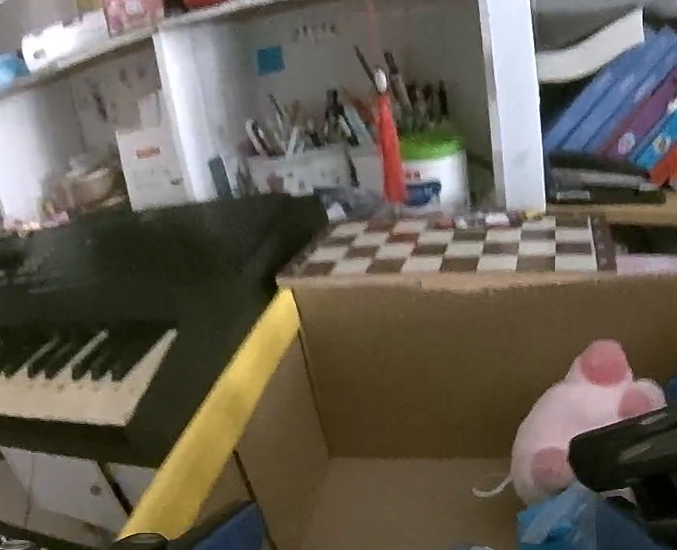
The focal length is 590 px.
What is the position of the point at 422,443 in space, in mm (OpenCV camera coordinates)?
(48, 97, 330)

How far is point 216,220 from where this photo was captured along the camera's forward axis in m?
0.65

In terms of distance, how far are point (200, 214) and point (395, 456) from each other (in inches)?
17.05

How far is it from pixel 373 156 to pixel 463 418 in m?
0.49

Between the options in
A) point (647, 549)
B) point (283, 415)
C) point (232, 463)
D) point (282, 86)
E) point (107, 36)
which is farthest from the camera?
point (282, 86)

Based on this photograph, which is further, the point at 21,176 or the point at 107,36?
the point at 21,176

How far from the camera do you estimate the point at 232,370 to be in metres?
0.24

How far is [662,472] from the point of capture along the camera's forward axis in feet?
0.30

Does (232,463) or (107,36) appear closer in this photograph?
(232,463)

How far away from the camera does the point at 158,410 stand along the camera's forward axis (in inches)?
16.56

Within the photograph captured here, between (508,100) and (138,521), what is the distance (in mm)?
480

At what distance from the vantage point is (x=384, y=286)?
0.31 m

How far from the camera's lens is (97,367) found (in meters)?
0.49

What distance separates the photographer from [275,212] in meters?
0.63

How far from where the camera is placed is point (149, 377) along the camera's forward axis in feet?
1.51

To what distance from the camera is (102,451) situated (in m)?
0.43

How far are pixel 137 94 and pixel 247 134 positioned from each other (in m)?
0.30

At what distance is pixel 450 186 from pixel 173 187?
37.4 cm

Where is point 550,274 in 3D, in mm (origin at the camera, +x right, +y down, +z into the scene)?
(104, -2, 279)

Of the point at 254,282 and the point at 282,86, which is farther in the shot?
the point at 282,86

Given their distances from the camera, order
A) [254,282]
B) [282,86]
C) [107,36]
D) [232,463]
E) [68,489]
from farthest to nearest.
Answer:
[68,489], [282,86], [107,36], [254,282], [232,463]

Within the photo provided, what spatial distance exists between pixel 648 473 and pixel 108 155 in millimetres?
981

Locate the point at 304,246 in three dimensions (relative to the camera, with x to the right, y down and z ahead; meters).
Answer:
(-0.035, -0.029, 0.601)
